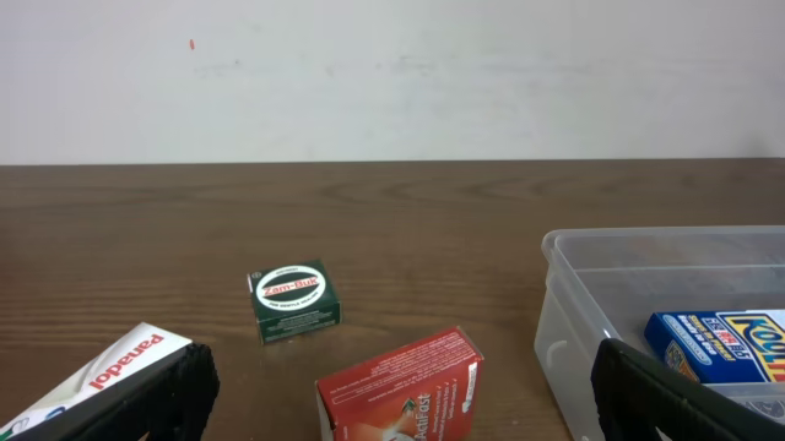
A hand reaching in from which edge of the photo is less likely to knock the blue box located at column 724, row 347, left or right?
Left.
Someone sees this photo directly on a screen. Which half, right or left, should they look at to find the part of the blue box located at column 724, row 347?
Right.
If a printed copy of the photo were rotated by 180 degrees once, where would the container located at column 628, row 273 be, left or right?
Left.
